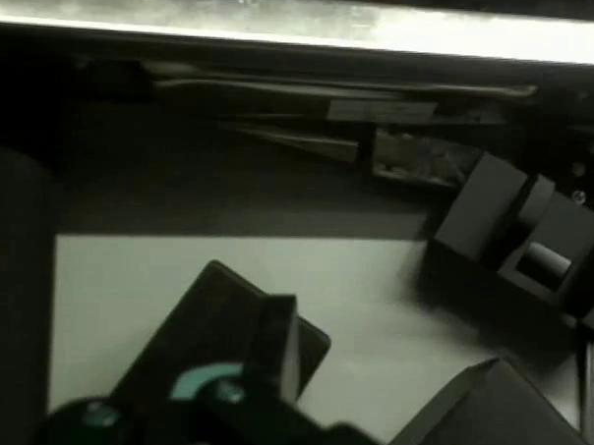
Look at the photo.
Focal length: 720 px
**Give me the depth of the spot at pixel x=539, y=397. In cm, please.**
~21.6 cm

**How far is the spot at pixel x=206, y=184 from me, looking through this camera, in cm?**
~27.3 cm

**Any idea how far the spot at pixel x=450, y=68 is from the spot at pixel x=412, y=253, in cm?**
~7.6 cm

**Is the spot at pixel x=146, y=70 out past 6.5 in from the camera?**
Yes

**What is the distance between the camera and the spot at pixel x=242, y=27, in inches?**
~8.6 in

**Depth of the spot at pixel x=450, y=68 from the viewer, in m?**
~0.229 m

